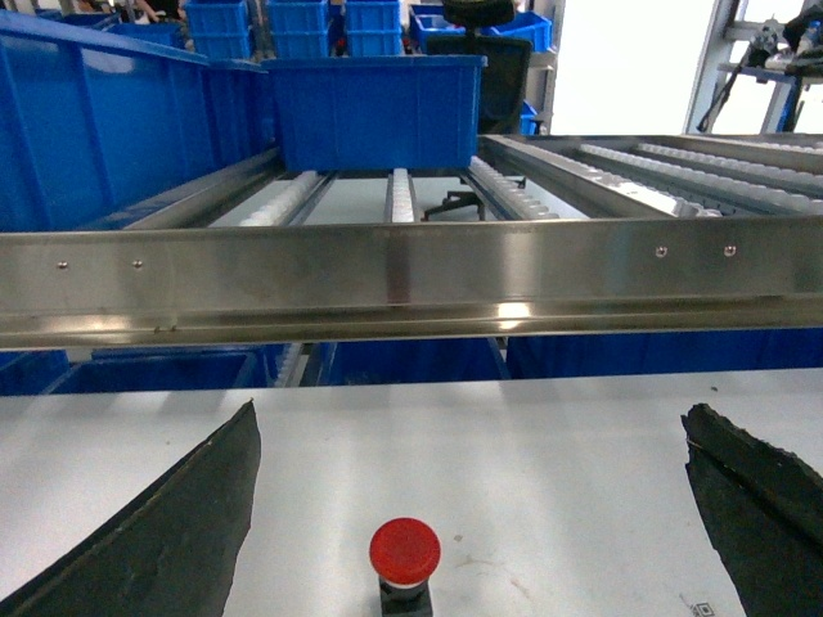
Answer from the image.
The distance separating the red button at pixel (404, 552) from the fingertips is 202 mm.
